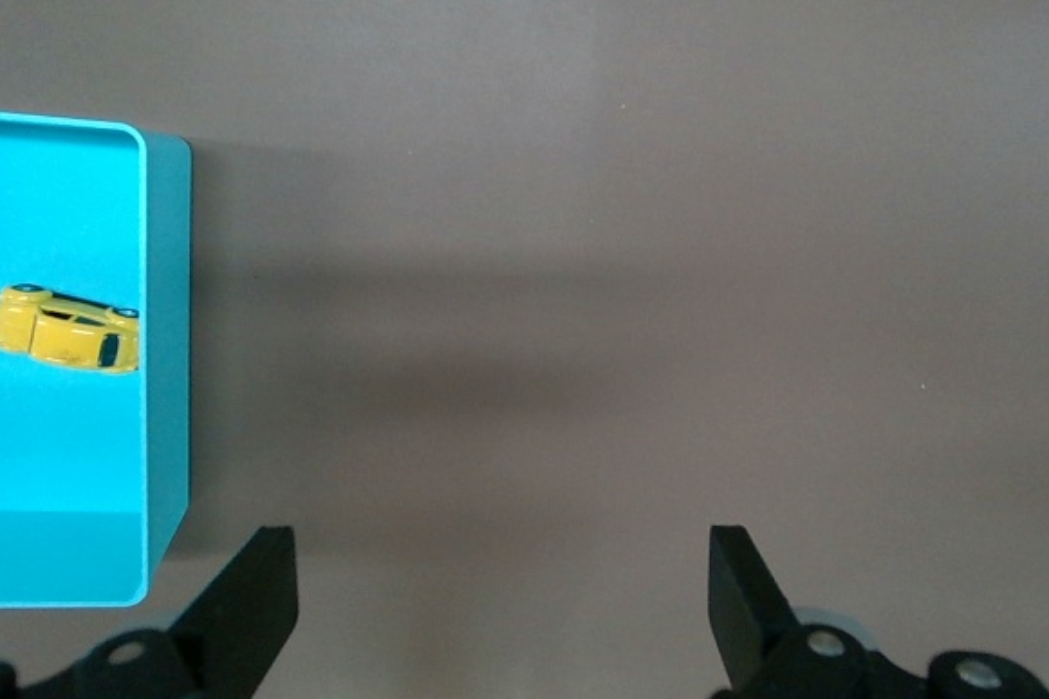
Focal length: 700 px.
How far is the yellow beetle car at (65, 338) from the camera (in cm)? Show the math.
Physical size ≈ 5.1 cm
Edges: (59, 364), (76, 297)
Apparent size = √((76 - 59)² + (364 - 297)²) = 69 px
Distance from the camera = focal length · physical size / apparent size = 700 · 5.1 / 69 = 51.7 cm
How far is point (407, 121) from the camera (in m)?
0.526
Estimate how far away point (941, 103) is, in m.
0.576
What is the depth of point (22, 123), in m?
0.493
